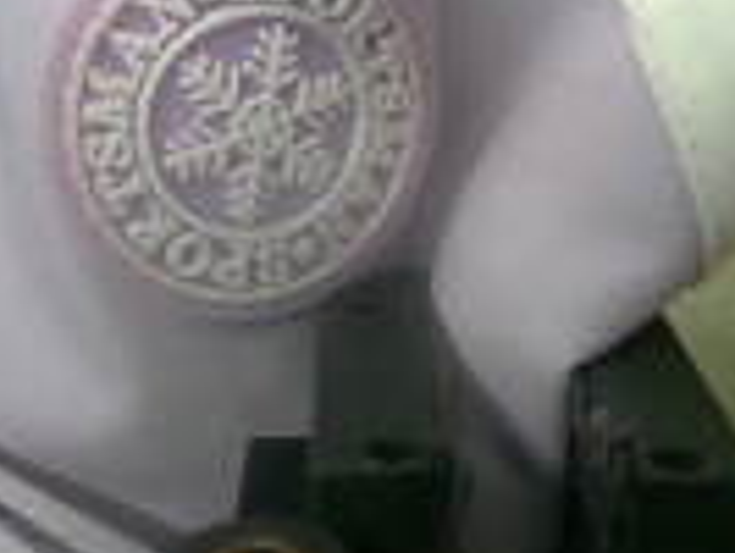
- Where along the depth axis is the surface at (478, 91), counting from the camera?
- 3.7 in
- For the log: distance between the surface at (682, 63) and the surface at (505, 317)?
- 0.9 in
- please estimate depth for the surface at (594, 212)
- 3.6 in
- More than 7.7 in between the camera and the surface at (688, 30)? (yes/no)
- No
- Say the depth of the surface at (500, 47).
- 3.6 in
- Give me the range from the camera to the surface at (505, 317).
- 3.7 in
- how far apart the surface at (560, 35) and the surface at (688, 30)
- 0.4 in
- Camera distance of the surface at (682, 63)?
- 3.4 in
